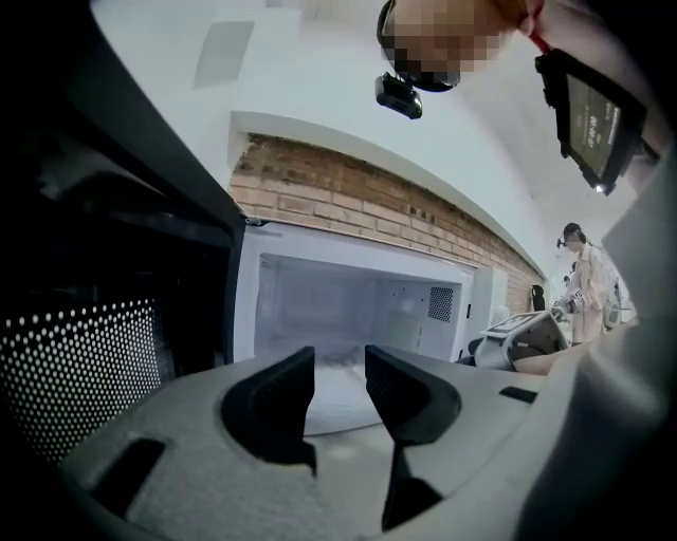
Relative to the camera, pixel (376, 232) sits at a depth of 593 millimeters.
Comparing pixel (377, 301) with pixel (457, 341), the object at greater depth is pixel (377, 301).
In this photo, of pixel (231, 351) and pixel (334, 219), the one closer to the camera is pixel (231, 351).
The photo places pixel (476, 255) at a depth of 836 millimeters.
